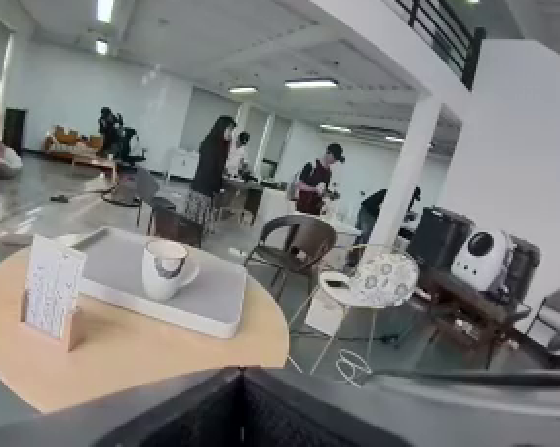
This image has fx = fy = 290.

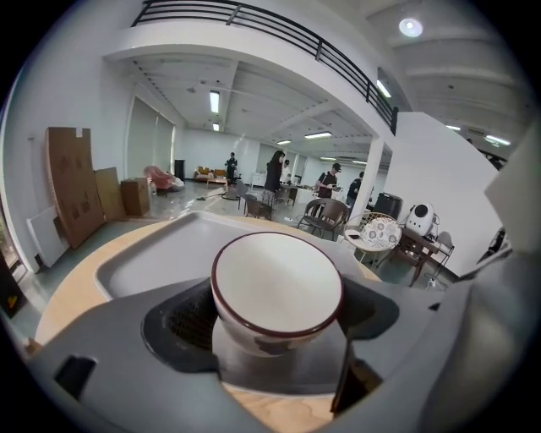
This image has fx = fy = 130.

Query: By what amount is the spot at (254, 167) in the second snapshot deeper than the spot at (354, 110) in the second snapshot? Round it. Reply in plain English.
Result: The spot at (254, 167) in the second snapshot is 3.7 meters farther back.
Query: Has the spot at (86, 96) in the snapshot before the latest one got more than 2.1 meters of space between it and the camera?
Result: yes
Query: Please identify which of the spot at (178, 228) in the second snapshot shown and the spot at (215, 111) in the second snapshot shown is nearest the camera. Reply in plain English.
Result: It's the spot at (178, 228) in the second snapshot shown.
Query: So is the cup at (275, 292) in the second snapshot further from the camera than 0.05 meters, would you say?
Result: yes
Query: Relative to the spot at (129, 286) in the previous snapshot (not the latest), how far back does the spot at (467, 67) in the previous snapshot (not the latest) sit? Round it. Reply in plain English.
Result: Roughly 3.3 meters farther from the camera.
